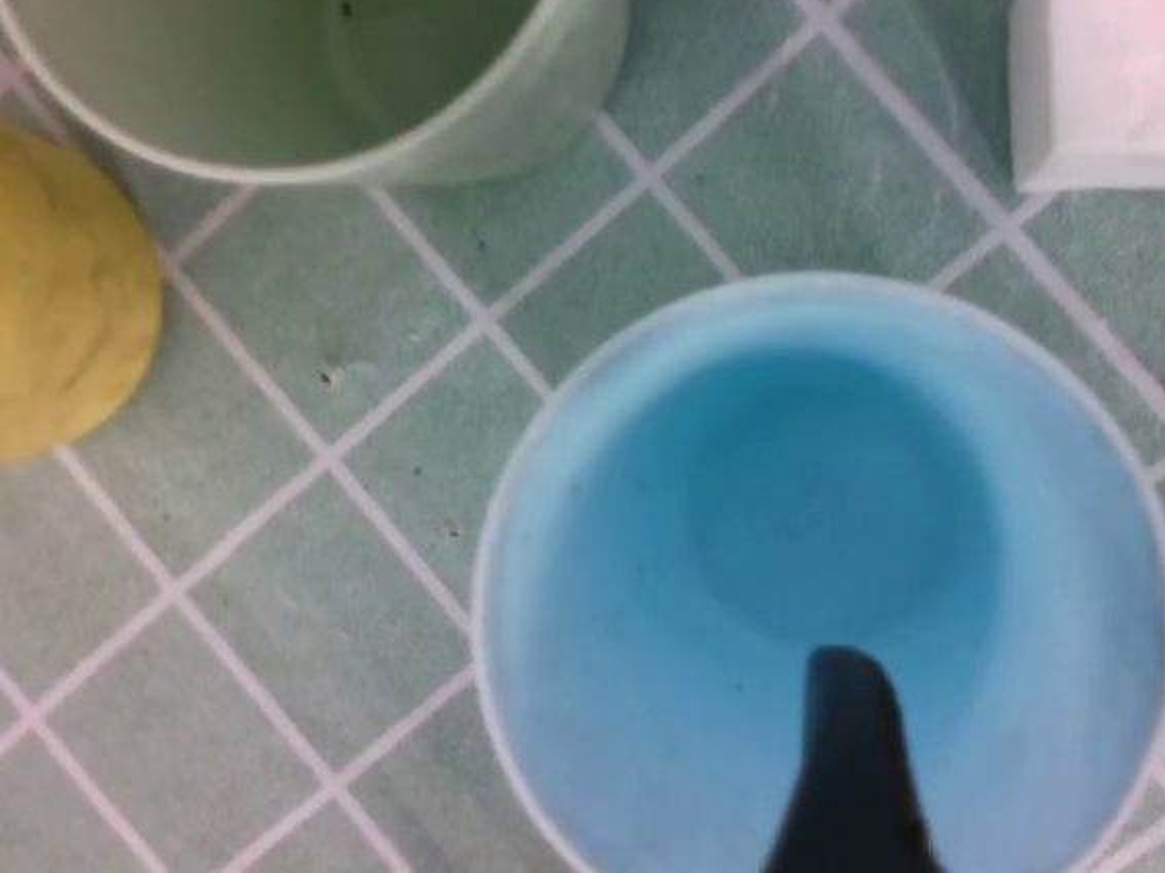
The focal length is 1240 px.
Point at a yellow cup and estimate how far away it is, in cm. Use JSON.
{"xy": [62, 288], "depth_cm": 19.5}
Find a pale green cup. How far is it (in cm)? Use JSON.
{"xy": [311, 11], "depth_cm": 23.1}
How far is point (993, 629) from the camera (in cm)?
17.4
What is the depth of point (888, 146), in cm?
22.3
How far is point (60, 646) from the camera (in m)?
0.246
